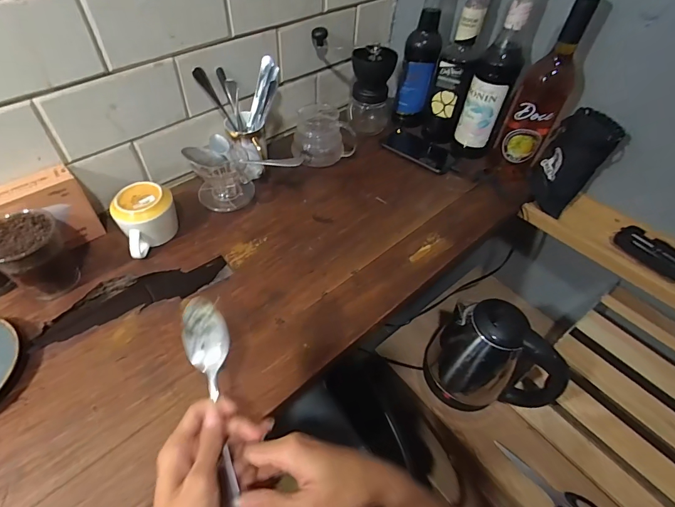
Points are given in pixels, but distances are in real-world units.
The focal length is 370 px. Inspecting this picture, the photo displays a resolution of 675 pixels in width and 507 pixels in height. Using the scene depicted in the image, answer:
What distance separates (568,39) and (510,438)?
0.664 m

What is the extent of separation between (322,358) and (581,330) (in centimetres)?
52.5

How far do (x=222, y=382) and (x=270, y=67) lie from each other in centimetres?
49.4

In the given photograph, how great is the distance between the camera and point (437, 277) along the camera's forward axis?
0.955 metres

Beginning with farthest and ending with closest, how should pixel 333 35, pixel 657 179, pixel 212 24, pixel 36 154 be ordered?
pixel 333 35 > pixel 657 179 > pixel 212 24 > pixel 36 154

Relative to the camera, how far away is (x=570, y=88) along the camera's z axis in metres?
0.591

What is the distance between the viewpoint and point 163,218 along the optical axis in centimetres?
53.9

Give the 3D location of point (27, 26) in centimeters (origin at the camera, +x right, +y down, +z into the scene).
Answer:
(-36.0, -26.4, 39.5)

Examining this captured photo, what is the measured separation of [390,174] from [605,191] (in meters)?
0.411

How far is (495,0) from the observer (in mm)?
636

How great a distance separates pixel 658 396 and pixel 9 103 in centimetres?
105.4

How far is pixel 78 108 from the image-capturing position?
1.568 ft

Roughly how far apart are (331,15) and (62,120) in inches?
19.38

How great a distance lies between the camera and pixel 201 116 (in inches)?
23.90

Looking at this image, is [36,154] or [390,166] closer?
[36,154]

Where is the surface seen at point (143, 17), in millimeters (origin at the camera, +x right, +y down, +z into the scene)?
(-265, -321, 473)

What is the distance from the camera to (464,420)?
726 mm

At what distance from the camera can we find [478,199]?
67.7cm

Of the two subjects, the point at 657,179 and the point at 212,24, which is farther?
the point at 657,179

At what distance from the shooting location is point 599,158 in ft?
2.033

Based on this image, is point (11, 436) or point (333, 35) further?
point (333, 35)

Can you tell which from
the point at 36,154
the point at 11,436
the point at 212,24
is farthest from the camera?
the point at 212,24

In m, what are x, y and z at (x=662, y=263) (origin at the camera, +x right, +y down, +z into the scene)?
(0.500, 0.015, 0.605)
